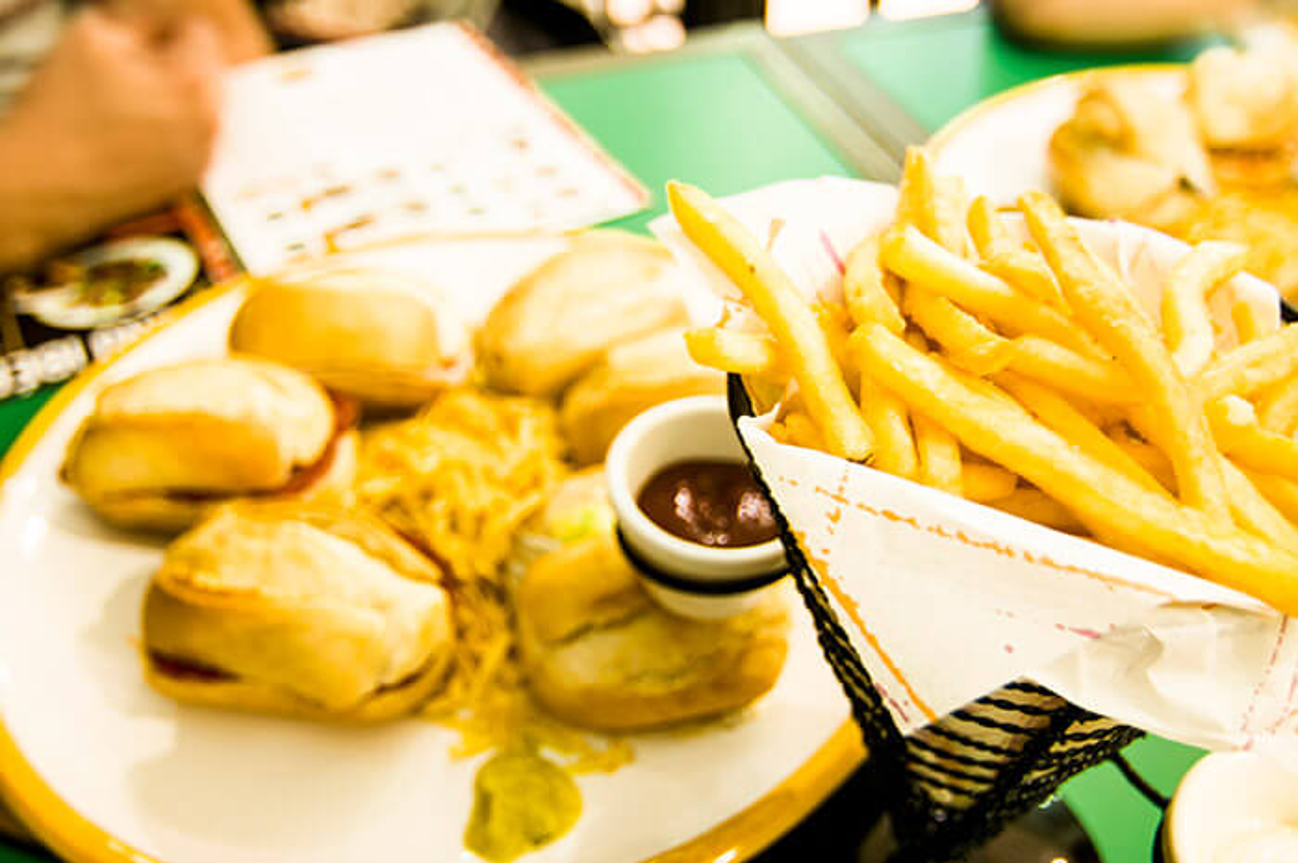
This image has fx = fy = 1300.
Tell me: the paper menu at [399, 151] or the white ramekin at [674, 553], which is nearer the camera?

the white ramekin

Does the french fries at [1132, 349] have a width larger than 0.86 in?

nope

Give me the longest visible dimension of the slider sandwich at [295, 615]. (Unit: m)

roughly 0.09 m

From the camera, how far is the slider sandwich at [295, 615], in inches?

roughly 14 in

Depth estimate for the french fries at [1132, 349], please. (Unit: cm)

roughly 26 cm

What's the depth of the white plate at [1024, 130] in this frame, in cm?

roughly 59 cm

